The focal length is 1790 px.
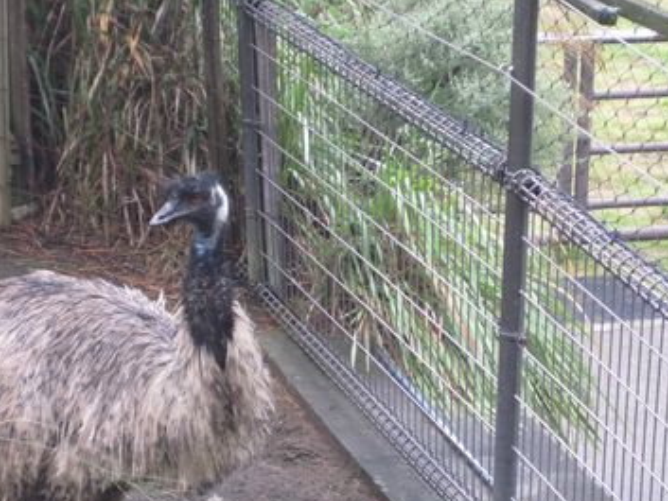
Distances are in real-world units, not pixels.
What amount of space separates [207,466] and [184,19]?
2.73 meters

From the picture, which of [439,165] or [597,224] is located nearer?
[597,224]

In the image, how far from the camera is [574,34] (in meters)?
4.92

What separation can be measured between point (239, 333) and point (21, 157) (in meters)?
3.05

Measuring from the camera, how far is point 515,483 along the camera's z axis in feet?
15.2

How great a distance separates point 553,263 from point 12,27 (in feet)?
11.3

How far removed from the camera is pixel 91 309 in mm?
4774

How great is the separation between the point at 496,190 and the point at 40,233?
2.48 meters

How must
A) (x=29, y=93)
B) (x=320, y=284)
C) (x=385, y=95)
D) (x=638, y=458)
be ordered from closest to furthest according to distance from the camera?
(x=638, y=458) → (x=385, y=95) → (x=320, y=284) → (x=29, y=93)

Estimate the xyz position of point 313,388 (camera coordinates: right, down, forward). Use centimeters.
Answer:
(-7, 46, 597)

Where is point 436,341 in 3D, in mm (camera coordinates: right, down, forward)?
(317, 282, 5583)

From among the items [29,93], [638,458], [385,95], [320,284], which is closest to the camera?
[638,458]

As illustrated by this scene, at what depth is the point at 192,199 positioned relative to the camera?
454cm

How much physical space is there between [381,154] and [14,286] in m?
1.52

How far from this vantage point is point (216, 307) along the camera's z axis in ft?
14.6

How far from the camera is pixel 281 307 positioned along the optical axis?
6360 millimetres

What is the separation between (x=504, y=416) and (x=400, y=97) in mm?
1027

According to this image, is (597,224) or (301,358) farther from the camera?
(301,358)

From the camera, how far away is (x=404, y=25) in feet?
21.1

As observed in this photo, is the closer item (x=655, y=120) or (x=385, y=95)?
(x=385, y=95)

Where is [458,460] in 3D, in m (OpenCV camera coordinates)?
(0.36, 0.60, 5.12)

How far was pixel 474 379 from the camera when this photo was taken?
17.5 ft

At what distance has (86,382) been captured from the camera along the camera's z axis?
180 inches
